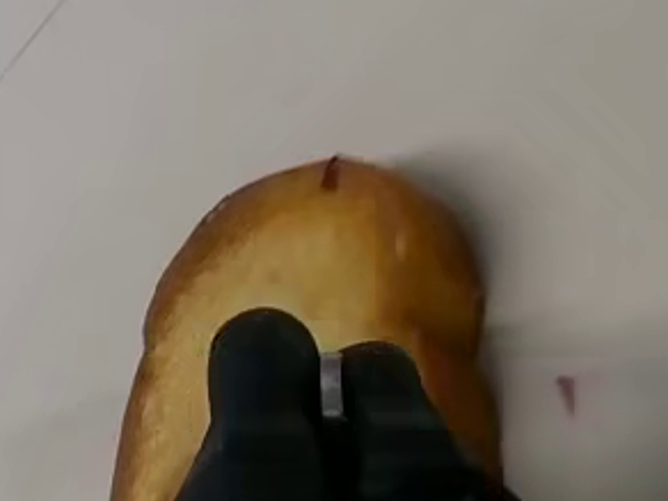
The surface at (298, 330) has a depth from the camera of 97 mm.
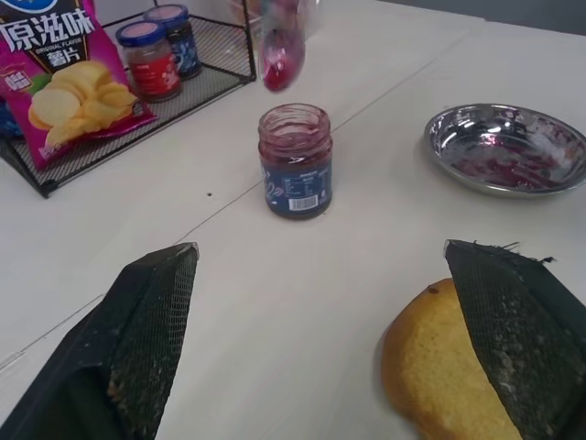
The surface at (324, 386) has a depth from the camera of 213 mm.
